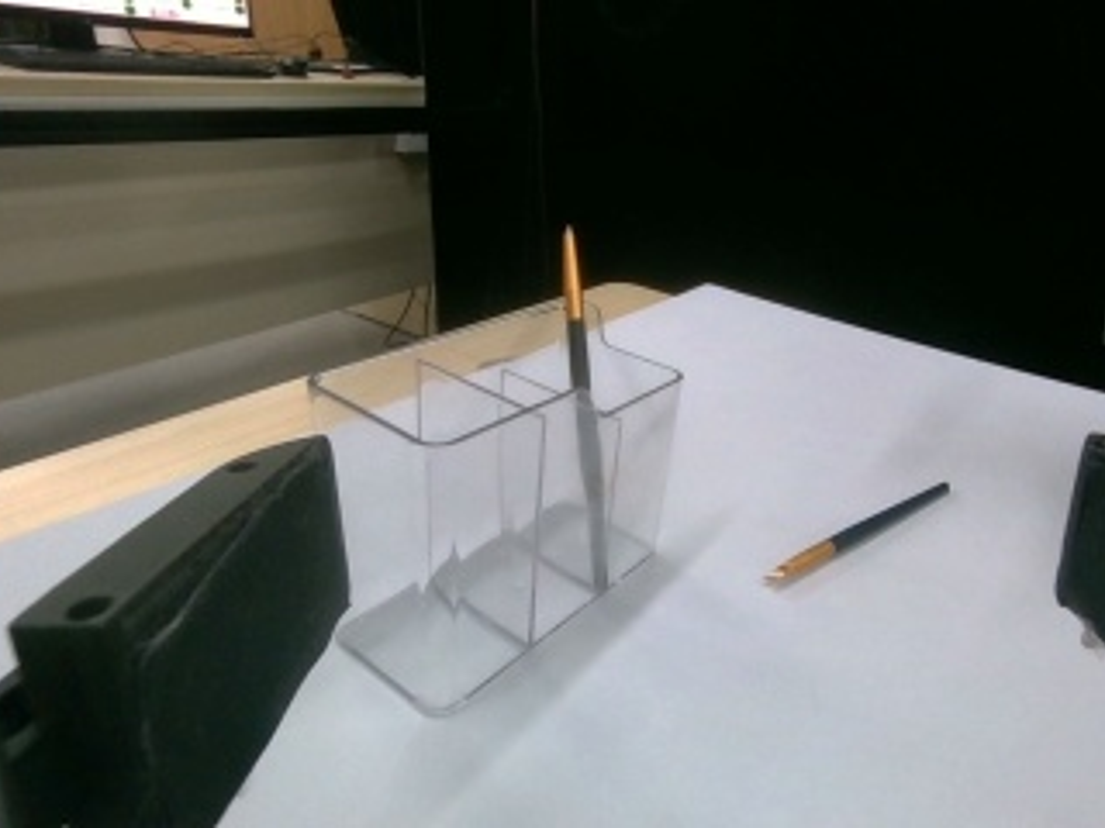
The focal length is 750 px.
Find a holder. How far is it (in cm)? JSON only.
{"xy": [498, 464], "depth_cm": 21.6}
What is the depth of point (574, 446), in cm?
24.5
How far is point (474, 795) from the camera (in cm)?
21.7
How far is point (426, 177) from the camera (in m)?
1.839
